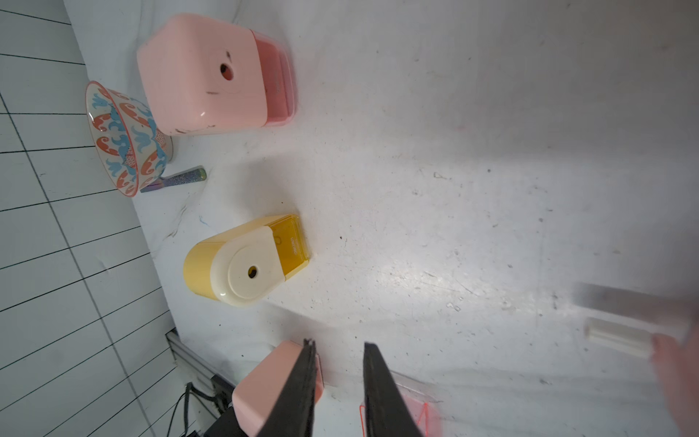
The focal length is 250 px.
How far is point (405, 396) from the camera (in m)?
0.21
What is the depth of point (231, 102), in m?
0.14
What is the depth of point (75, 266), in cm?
45.5
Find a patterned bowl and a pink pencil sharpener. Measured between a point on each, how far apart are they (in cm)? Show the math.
Patterned bowl: pixel (134, 149), depth ≈ 26.3 cm
Pink pencil sharpener: pixel (214, 70), depth ≈ 13.7 cm
Offset in the image plane ≈ 15.1 cm
Depth offset = 26.3 − 13.7 = 12.6 cm
Total distance = √(offset in the image plane² + depth offset²) = √(15.1² + 12.6²) = 19.7 cm
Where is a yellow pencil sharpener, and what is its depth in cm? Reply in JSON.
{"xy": [236, 264], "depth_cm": 17.0}
